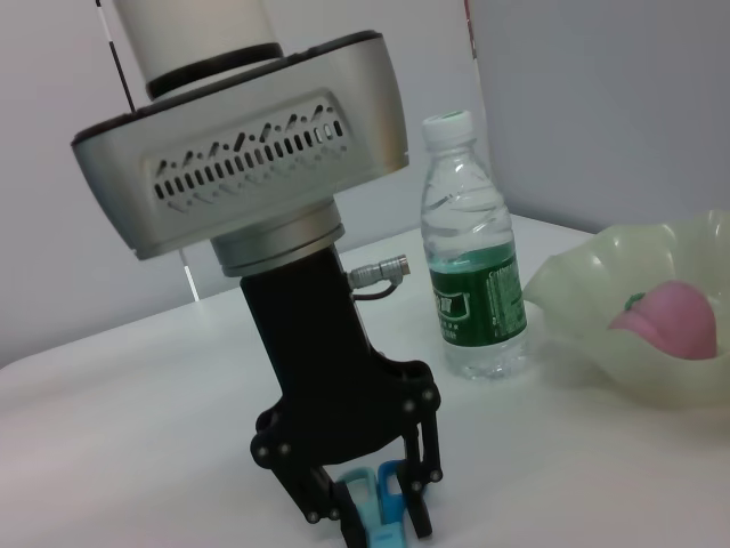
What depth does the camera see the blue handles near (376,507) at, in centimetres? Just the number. 36
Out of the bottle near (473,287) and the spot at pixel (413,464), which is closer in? spot at pixel (413,464)
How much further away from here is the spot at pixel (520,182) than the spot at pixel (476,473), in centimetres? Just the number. 46
